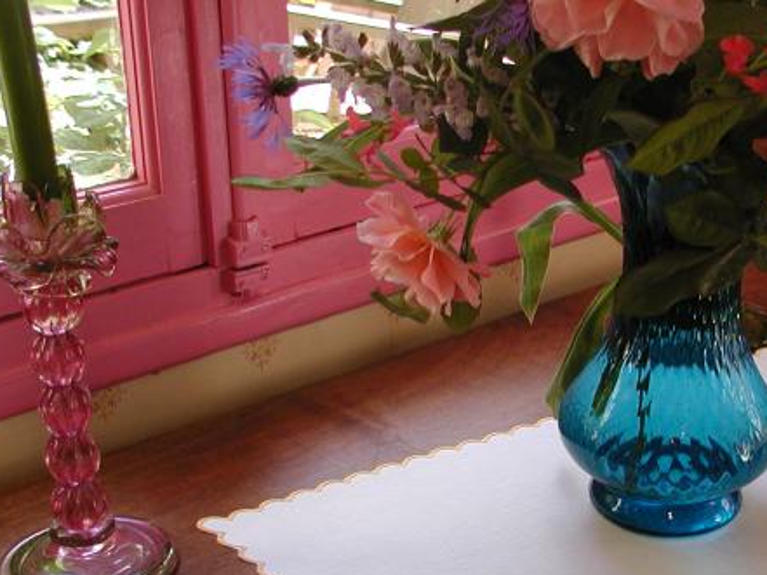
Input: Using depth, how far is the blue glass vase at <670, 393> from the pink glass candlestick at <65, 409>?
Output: 0.36 m
